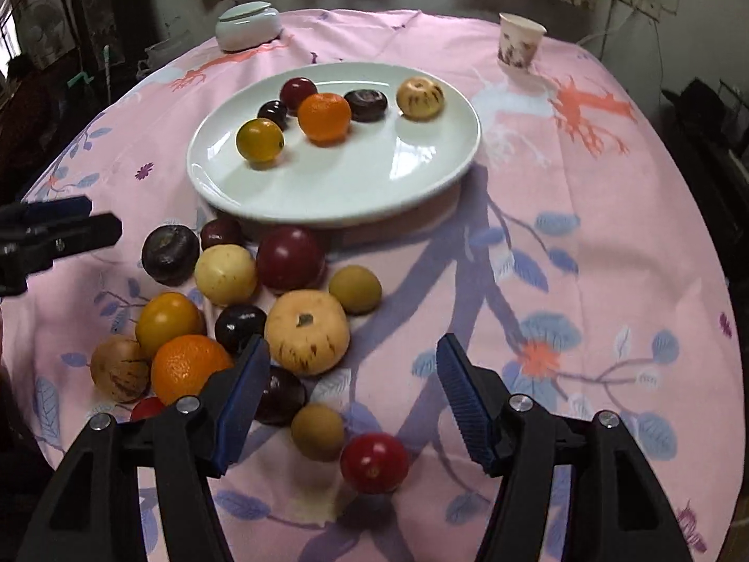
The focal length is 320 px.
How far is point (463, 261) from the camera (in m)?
0.200
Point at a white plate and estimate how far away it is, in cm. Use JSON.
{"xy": [392, 162], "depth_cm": 25.2}
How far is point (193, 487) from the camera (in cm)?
4.7
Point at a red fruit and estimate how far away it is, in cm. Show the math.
Position in the image: (290, 255)
Edge pixels: (256, 259), (324, 259)
Size in the image = 324 − 256 = 68 px
Physical size ≈ 3.9 cm
Distance from the camera = focal length × physical size / size in the image = 320 × 3.9 / 68 = 18.4 cm
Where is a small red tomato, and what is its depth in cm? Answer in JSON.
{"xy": [375, 461], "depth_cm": 11.4}
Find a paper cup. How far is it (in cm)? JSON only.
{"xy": [521, 34], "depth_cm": 32.7}
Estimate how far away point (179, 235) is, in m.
0.204
